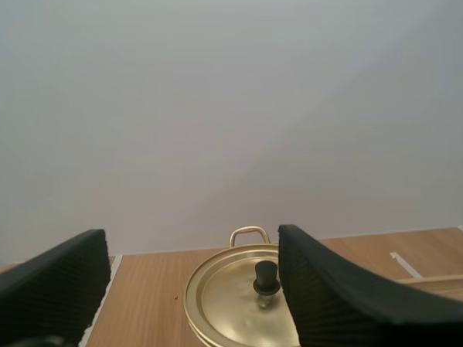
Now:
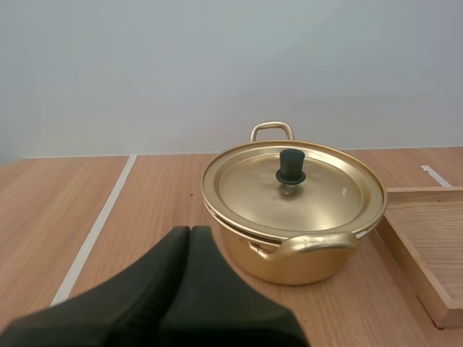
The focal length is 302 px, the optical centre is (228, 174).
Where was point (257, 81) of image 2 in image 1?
[233, 185]
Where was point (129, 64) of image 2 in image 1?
[117, 175]
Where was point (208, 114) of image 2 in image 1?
[190, 215]
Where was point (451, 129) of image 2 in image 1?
[412, 216]
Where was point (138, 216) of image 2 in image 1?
[123, 326]
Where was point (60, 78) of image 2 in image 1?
[52, 189]
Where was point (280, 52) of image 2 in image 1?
[253, 160]
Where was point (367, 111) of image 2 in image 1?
[335, 205]
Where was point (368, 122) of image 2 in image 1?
[337, 214]
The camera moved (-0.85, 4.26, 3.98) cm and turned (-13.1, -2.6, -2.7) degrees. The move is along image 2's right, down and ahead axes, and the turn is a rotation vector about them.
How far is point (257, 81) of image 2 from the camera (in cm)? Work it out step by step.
In image 1: (233, 185)
Lens distortion: small
Corrected for the turn = (233, 185) rotated by (13.1, 2.6, 2.7) degrees = (248, 116)
Disparity in y = 116 - 81 = 35 px
Pixels from centre = 116 - 174 = -58 px
Depth = (focal length * move down - pixels from centre * move ahead) / disparity = (302 * 4.26 - (-58) * 3.98) / 35 = (1286.52 - (-230.84)) / 35 = 1517.36 / 35 = 43.4 cm
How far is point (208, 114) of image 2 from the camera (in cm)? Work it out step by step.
In image 1: (190, 215)
Lens distortion: small
Corrected for the turn = (190, 215) rotated by (13.1, 2.6, 2.7) degrees = (204, 144)
Disparity in y = 144 - 114 = 30 px
Pixels from centre = 144 - 174 = -30 px
Depth = (focal length * move down - pixels from centre * move ahead) / disparity = (302 * 4.26 - (-30) * 3.98) / 30 = (1286.52 - (-119.4)) / 30 = 1405.92 / 30 = 46.9 cm
